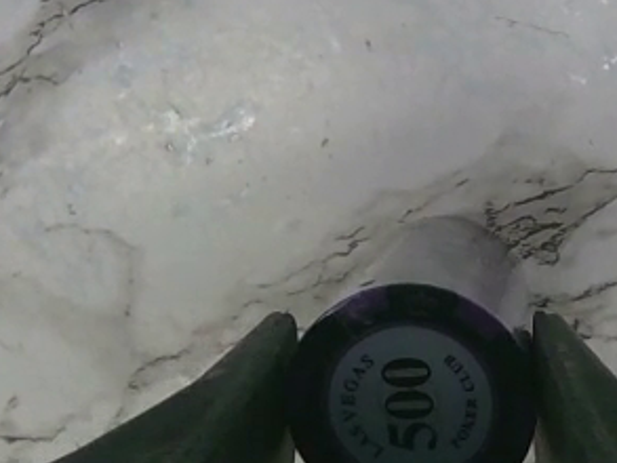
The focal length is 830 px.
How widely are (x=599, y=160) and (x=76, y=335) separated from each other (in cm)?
13.4

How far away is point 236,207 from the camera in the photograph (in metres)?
0.200

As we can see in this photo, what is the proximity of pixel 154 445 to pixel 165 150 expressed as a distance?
0.387 ft

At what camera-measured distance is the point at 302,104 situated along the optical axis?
7.53 inches

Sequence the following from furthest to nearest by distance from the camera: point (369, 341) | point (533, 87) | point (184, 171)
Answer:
1. point (184, 171)
2. point (533, 87)
3. point (369, 341)

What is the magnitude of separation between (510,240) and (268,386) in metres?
0.086

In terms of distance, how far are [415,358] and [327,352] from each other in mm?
13

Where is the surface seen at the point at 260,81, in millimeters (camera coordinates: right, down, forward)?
(-10, -34, 193)

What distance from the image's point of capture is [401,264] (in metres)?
0.140

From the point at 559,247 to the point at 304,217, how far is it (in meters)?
0.060

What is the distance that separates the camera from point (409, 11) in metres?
0.181

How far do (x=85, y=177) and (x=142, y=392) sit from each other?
55 mm

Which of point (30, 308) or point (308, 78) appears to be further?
point (30, 308)

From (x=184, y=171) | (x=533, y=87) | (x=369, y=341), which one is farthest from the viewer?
(x=184, y=171)

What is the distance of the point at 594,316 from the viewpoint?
0.604 feet

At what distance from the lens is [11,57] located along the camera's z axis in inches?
8.10

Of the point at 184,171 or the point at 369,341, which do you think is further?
the point at 184,171

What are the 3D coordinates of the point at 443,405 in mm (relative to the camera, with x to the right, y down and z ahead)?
(20, 26, 123)

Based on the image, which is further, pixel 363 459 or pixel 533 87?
pixel 533 87

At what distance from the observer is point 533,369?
0.129 metres

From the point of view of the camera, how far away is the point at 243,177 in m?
0.198

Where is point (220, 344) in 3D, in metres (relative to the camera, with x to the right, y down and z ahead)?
(-0.021, 0.027, 0.207)

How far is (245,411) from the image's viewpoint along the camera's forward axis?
10.7 centimetres
